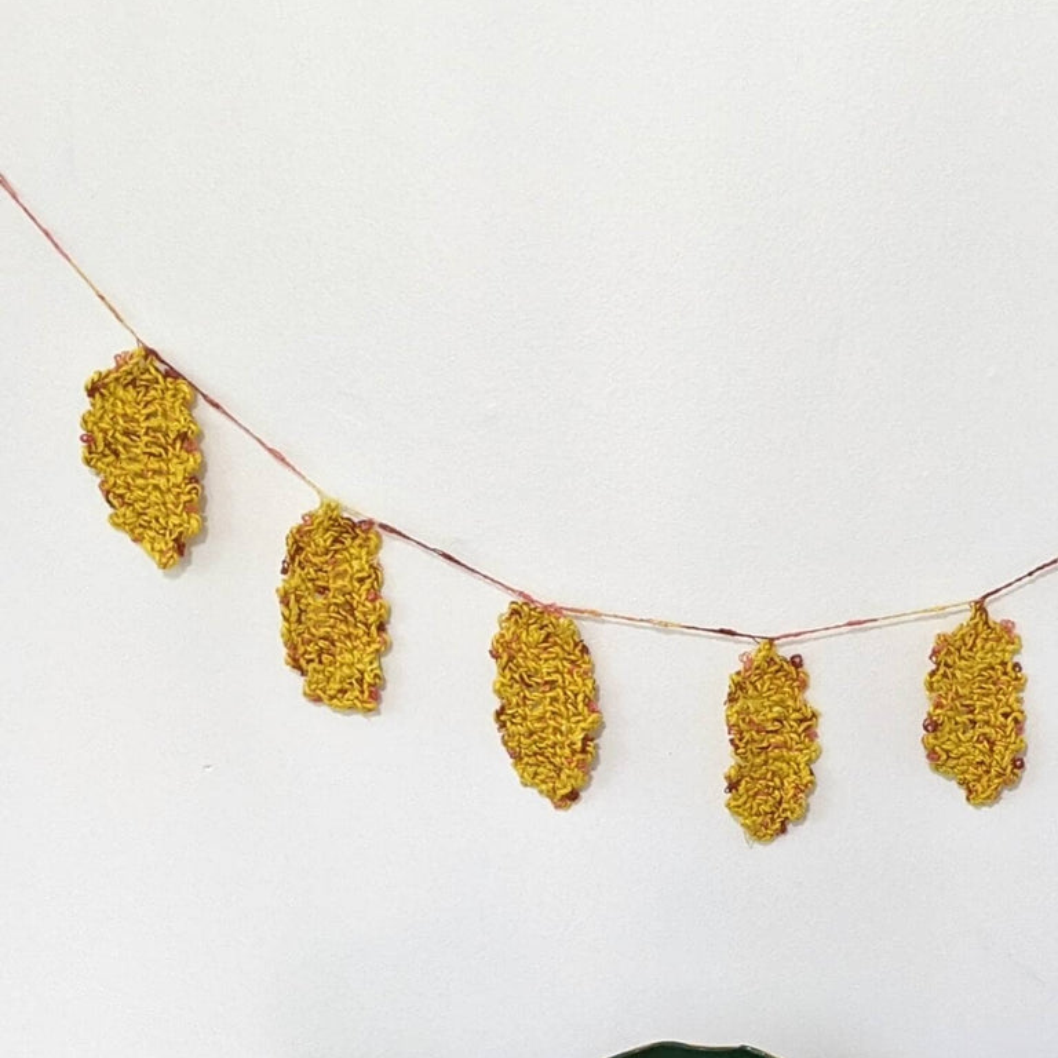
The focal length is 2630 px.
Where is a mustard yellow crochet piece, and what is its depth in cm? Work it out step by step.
Position in the image: (146, 455)
Endpoints: (126, 353), (167, 568)
Size in pixels = √((167 - 126)² + (568 - 353)²) = 219 px
Real size ≈ 15.6 cm
Depth = focal length × real size / size in pixels = 2630 × 15.6 / 219 = 187.3 cm
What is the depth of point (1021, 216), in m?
1.844
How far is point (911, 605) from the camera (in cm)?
188.7
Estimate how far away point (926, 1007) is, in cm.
192.5
